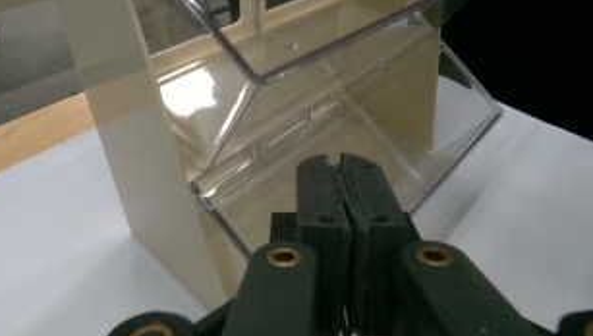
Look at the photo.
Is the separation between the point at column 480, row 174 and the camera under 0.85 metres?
yes
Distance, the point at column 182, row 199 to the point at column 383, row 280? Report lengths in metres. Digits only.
0.162
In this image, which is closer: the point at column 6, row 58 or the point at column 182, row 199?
point at column 182, row 199
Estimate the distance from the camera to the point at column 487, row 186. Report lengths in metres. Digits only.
0.402
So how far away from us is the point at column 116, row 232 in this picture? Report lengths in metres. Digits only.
0.333
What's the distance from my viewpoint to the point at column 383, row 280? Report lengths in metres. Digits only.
0.080
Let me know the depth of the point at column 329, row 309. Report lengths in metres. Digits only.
0.080
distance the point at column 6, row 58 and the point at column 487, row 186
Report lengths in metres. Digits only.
1.798
